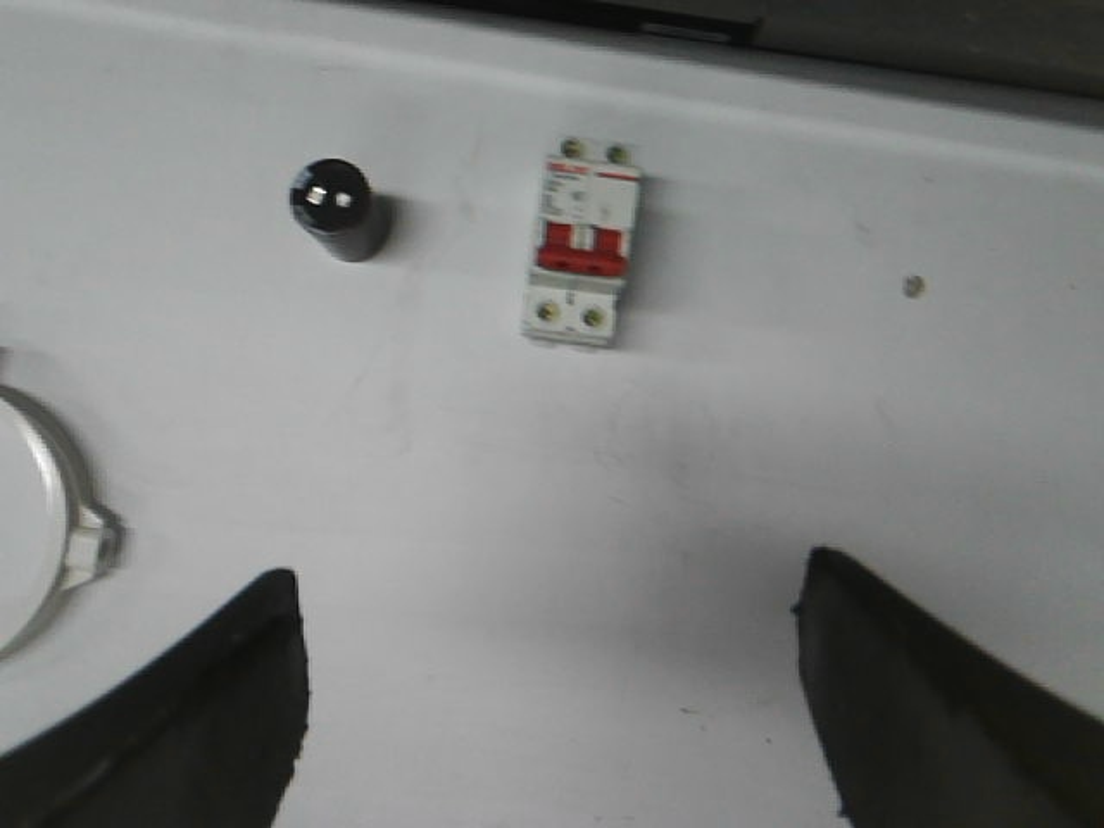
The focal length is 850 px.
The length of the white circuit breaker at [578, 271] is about 84 mm.
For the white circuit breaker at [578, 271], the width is 34 mm.
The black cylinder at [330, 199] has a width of 29 mm.
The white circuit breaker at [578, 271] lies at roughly 298 mm from the camera.
